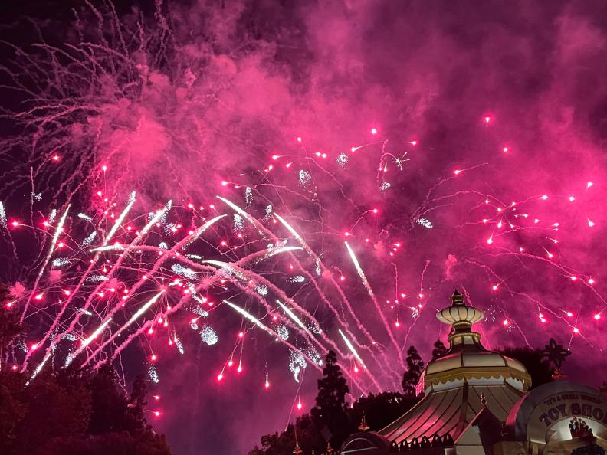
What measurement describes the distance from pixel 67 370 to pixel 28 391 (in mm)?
11902

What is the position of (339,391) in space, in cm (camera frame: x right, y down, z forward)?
(332, 1525, 5049)

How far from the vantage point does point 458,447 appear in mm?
17337

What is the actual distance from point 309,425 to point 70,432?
1289 inches

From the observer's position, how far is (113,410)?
42.3m

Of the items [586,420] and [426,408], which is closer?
[586,420]

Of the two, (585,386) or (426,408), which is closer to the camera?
(585,386)

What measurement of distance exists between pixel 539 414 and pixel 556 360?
332cm

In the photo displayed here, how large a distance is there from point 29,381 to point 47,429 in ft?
8.57

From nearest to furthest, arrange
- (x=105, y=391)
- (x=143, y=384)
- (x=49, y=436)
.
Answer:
(x=49, y=436)
(x=105, y=391)
(x=143, y=384)

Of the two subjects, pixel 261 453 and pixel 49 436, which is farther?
pixel 261 453

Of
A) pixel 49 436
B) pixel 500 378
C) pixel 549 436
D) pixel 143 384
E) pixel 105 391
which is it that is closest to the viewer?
pixel 549 436

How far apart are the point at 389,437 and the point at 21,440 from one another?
1728 cm

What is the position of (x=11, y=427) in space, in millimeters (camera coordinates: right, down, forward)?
(-11464, 7868, 21277)

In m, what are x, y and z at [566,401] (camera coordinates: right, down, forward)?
(8.66, 5.74, 17.78)

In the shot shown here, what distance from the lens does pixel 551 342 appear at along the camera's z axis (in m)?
20.5

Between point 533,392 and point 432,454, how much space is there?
3922 mm

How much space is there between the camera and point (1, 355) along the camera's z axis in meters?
23.9

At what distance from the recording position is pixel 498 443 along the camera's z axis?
17.3 m

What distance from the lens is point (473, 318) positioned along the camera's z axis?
2509 cm

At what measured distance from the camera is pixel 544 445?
17.1m

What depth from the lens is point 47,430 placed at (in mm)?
26396

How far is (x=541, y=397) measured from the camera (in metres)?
17.8
